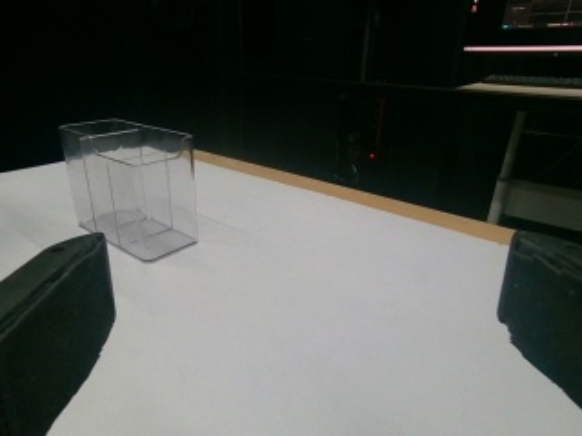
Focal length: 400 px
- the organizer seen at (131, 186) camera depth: 30.5 cm.
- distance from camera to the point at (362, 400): 21.3 cm.
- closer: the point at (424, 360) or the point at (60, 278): The point at (60, 278).
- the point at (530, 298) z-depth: 8.1 cm.
